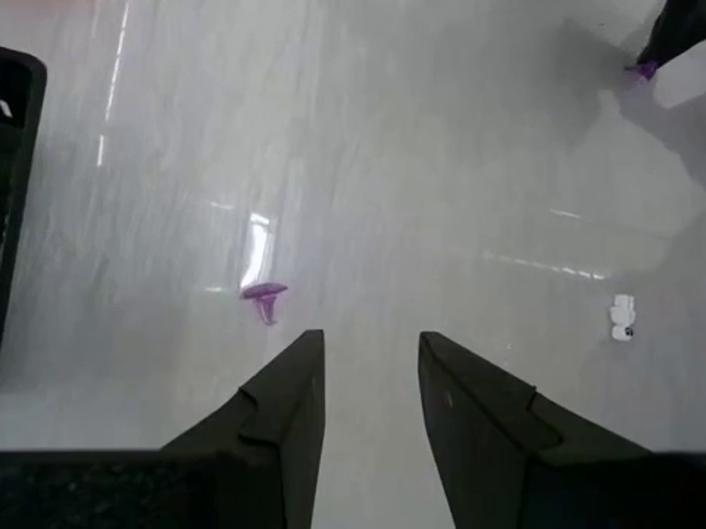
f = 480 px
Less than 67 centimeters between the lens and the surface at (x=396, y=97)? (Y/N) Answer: Y
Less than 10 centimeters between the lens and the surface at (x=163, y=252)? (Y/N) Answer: N
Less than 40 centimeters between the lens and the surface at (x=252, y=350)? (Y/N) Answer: Y
